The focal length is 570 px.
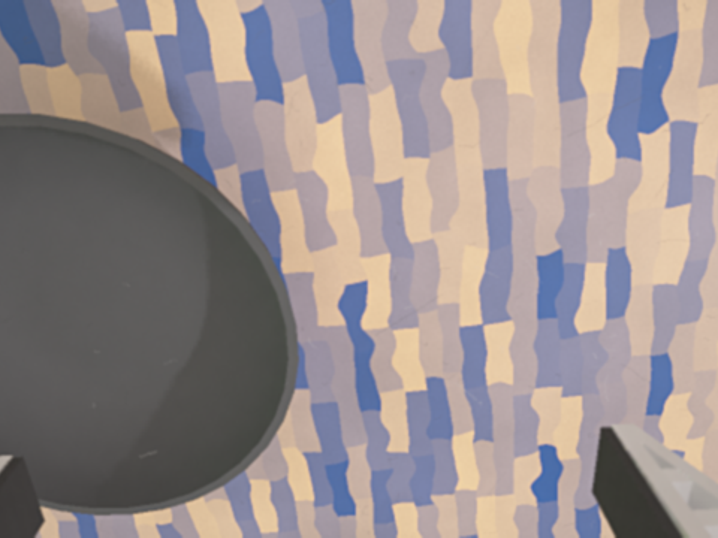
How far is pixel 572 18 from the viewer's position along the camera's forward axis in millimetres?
157

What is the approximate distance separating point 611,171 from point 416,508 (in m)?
0.15

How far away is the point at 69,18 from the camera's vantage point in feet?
0.52

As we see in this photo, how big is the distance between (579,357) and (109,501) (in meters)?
0.17

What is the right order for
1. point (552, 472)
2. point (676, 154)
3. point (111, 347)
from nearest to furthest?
point (676, 154), point (111, 347), point (552, 472)

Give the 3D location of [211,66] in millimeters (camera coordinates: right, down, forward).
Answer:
(-42, -58, 163)

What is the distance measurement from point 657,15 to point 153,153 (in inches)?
5.56

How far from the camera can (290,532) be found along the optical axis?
234 millimetres

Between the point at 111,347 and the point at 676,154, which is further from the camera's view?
the point at 111,347

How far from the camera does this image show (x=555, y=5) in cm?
15.6

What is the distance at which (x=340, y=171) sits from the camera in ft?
0.57

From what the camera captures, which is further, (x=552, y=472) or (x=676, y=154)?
(x=552, y=472)

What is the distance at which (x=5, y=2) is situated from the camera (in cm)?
15.7

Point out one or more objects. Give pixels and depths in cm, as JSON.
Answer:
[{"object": "bowl", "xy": [83, 314], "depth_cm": 19.0}]

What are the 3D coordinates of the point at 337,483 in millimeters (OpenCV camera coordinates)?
(-9, 85, 224)

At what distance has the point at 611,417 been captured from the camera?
0.21 metres

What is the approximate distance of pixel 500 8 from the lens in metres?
0.16

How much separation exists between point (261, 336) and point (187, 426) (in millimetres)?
46
